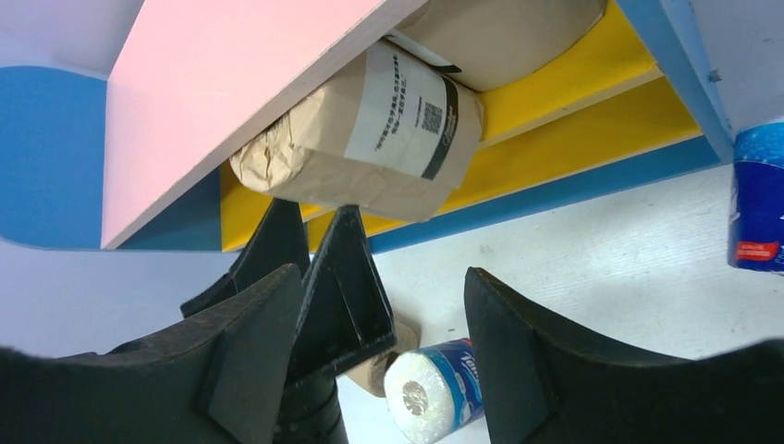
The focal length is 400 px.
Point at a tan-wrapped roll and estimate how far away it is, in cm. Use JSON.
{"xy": [366, 378], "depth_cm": 57.0}
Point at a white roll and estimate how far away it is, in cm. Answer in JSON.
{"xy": [431, 384], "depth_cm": 46.7}
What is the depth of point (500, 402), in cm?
10.0
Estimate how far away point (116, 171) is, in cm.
39.3
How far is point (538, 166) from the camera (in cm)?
36.2
